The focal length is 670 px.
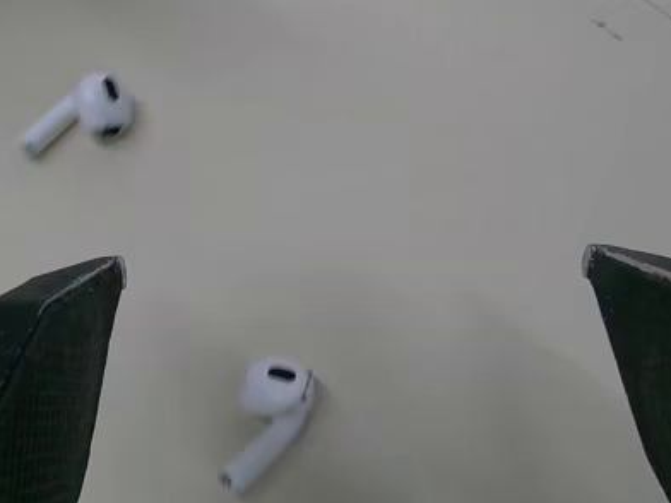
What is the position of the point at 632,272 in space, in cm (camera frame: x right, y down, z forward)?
(4.0, 0.3, 9.2)

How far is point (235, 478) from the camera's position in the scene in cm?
14.8

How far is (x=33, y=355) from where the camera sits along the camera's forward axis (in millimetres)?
69

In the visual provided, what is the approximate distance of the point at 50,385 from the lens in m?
0.073

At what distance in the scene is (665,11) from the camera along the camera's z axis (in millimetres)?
247

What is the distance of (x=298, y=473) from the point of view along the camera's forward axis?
0.154 m

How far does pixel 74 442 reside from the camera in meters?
0.082

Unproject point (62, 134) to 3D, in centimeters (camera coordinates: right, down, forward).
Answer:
(-7.4, -3.2, 17.6)

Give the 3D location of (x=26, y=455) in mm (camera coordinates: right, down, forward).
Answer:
(-31, 21, 68)

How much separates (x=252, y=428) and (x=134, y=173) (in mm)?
73

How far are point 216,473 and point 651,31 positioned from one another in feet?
0.691

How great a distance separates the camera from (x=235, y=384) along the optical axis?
0.158 m

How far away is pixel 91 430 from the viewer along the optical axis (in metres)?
0.090

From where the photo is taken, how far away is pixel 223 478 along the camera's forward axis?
0.484 feet

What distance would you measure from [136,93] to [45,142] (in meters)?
0.029
